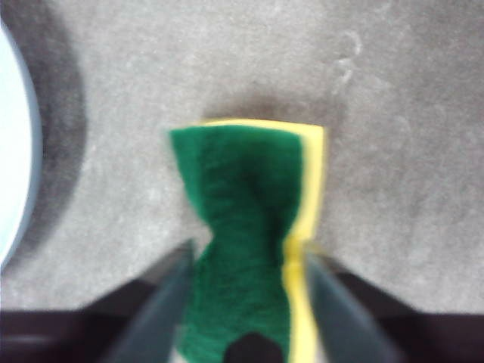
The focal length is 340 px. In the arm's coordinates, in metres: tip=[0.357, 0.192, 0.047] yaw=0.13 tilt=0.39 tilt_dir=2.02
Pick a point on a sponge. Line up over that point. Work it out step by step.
Sponge: at (252, 173)
Spot straight below the gripper: (250, 241)
Offset right in the image ≈ 0.000 m
Offset up in the image ≈ 0.029 m
Image right, in the arm's axes = (cos(yaw), sin(yaw)) = (cos(0.13), sin(0.13)) = (0.992, 0.130)
Image up, in the arm's axes = (-sin(yaw), cos(yaw)) = (-0.130, 0.992)
Move = offset right · image right + offset up · image up = 0.000 · (0.992, 0.130) + 0.029 · (-0.130, 0.992) = (-0.004, 0.029) m
Target = tip + move = (0.357, 0.192) + (-0.004, 0.029) = (0.353, 0.221) m
Length of the move = √((-0.004)² + 0.029²) = 0.029 m
Already lined up (within 0.02 m)? 0.029 ≥ 0.02, so no
